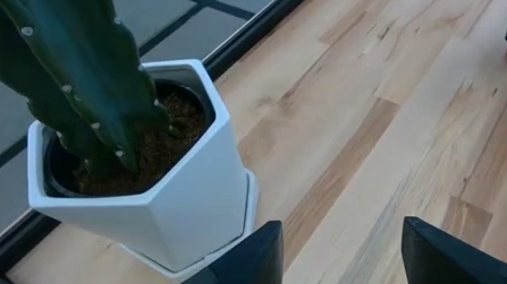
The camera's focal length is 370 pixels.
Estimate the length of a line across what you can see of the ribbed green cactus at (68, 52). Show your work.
Physical size ≈ 6.5 cm
Edge pixels: (22, 93), (115, 12)
Size in the image = √((115 − 22)² + (93 − 12)²) = 123 px
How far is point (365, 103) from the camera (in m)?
0.44
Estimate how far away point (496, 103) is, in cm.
42.0
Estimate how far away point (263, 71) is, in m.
0.48
